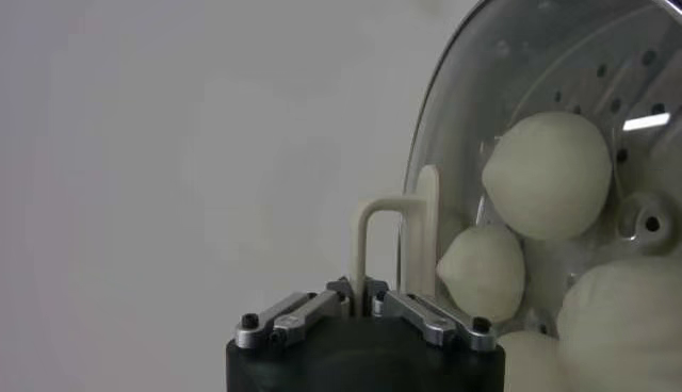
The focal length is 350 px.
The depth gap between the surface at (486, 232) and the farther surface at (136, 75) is 214 mm.
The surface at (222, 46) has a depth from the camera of 502 mm.
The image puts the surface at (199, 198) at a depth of 503 mm.
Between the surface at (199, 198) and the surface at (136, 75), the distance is 197 mm.
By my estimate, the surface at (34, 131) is 489 mm from the camera.
